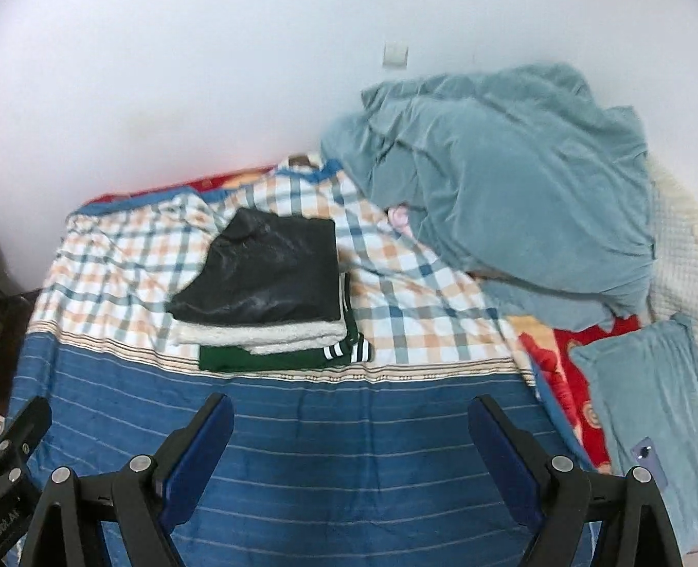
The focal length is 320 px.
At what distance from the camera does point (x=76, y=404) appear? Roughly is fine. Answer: Point (x=76, y=404) sits about 23 in away.
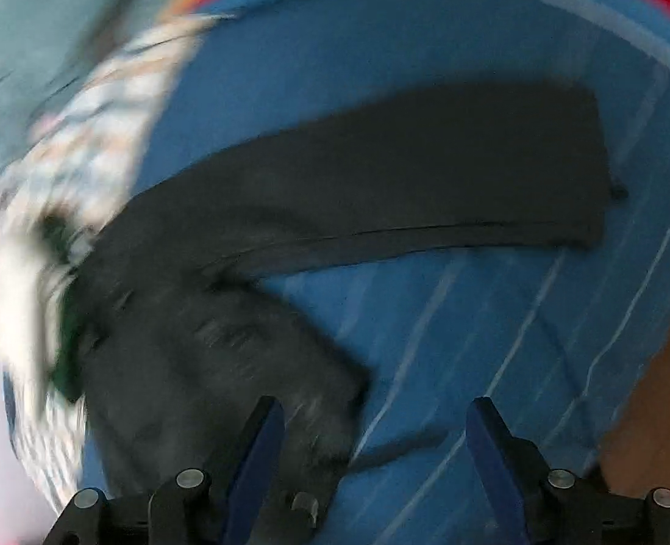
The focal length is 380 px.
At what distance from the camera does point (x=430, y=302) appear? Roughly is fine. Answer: Point (x=430, y=302) sits about 12 in away.
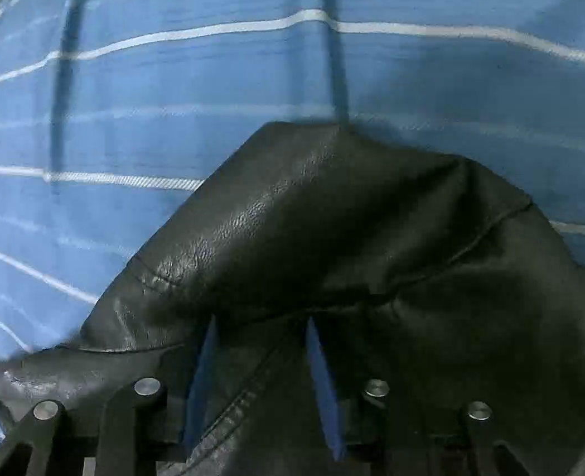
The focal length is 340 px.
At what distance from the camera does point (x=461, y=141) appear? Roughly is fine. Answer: Point (x=461, y=141) sits about 5 in away.
